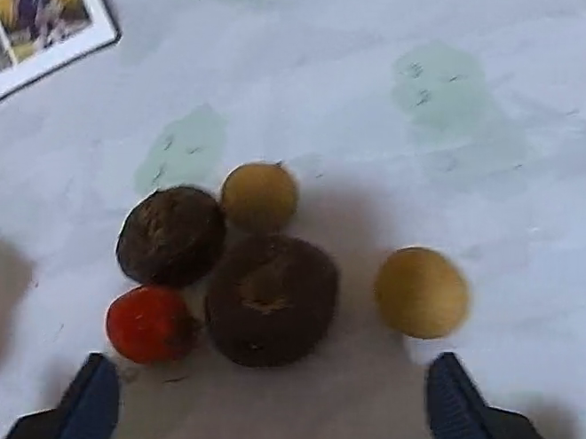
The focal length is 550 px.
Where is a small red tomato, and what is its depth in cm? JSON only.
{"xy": [152, 325], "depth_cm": 16.1}
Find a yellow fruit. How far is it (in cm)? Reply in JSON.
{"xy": [423, 297], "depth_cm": 14.1}
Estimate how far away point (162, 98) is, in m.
0.295
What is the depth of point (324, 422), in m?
0.142
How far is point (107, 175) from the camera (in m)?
0.259
